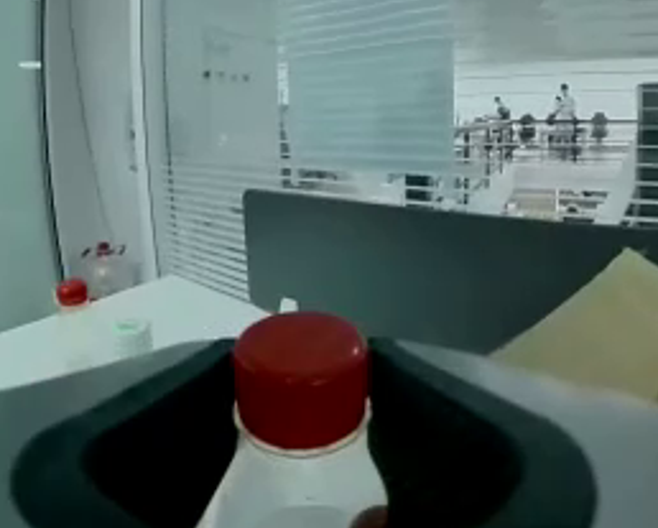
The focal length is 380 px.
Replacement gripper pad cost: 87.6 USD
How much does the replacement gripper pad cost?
The replacement gripper pad costs 87.6 USD.

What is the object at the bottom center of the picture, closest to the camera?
It is a pale bottle with a red cap.

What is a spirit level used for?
A spirit level is used to check whether a surface is perfectly horizontal or vertical.

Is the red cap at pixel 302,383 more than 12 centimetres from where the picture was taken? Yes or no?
no

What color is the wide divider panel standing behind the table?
The divider panel is dark gray.

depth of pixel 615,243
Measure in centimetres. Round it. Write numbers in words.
forty-one centimetres

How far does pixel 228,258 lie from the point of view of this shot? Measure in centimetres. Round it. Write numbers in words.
eighty-six centimetres

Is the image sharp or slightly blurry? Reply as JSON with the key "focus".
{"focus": "slightly blurry"}

